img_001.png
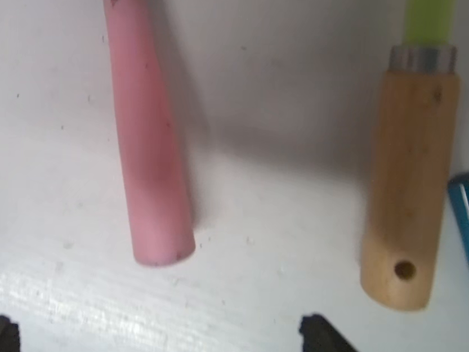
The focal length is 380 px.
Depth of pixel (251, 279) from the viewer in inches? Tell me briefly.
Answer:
Roughly 6.9 inches from the viewpoint.
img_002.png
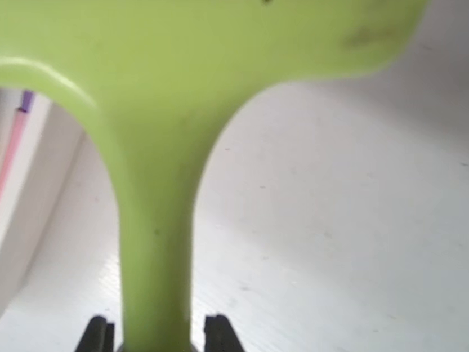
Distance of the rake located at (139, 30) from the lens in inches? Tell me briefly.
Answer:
The camera is 1.9 inches from the rake located at (139, 30).
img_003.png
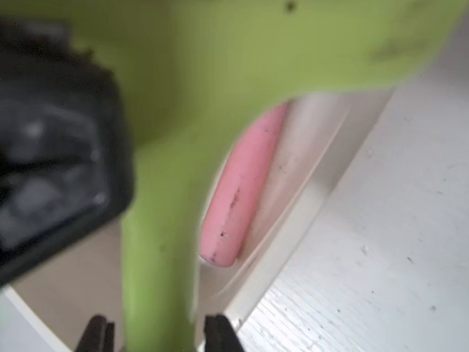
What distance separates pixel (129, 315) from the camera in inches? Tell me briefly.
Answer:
Maybe 2.8 inches.
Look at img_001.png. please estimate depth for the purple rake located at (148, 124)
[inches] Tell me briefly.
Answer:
About 5.6 inches from the camera.
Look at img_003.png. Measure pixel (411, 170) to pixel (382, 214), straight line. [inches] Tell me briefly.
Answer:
Best guess: 1.0 inches.
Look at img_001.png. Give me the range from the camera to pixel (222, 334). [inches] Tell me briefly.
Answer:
It's 7.0 inches away.
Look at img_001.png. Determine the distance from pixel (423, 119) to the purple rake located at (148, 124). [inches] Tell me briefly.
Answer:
Approximately 3.7 inches.
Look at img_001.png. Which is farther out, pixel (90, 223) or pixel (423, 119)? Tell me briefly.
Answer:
Pixel (90, 223) is the farther one.
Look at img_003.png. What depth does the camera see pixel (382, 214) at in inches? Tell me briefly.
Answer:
I'd estimate 8.7 inches.
